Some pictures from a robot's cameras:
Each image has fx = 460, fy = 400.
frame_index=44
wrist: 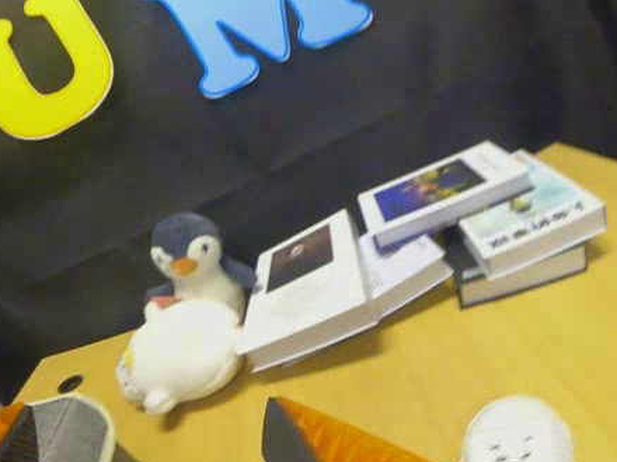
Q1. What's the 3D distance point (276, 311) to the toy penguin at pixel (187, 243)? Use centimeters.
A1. 16.9 cm

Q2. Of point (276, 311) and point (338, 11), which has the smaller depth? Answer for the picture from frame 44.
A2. point (276, 311)

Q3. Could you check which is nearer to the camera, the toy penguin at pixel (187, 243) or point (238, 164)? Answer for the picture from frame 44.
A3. the toy penguin at pixel (187, 243)

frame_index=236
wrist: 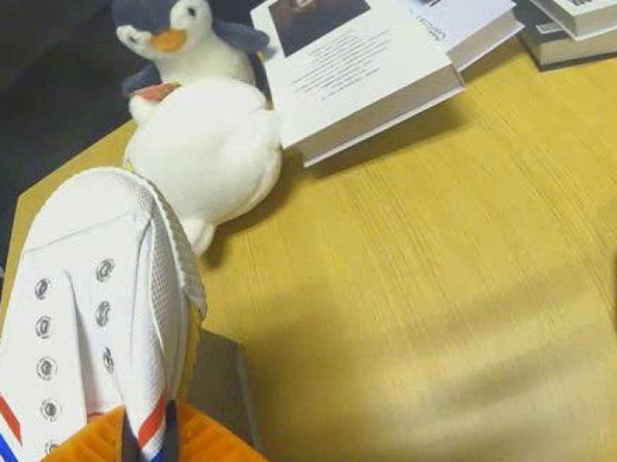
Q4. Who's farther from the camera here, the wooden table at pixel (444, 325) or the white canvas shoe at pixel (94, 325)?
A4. the wooden table

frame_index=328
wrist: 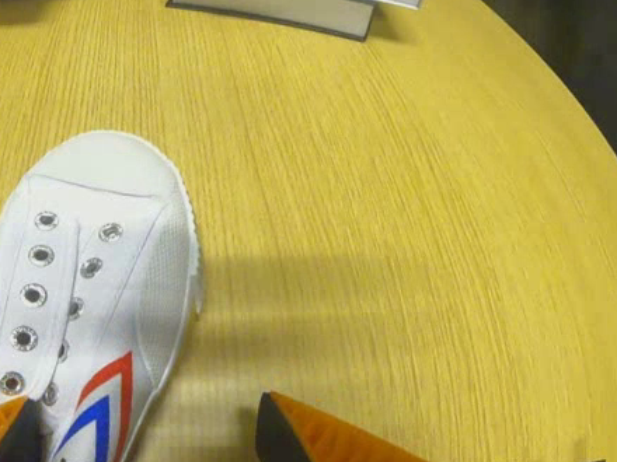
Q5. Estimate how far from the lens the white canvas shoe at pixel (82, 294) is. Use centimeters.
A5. 15.0 cm

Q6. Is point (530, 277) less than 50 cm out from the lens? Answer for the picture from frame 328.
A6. yep

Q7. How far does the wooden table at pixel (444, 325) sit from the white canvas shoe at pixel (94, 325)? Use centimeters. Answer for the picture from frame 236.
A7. 26.7 cm

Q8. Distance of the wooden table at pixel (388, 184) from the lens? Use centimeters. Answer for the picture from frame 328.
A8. 26.7 cm

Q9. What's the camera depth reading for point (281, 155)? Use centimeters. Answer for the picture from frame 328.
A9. 26.0 cm

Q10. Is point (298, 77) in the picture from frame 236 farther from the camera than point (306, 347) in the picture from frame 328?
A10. yep

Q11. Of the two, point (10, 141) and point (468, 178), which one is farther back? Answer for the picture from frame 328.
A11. point (468, 178)

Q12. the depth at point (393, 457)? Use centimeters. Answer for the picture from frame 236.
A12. 30.1 cm

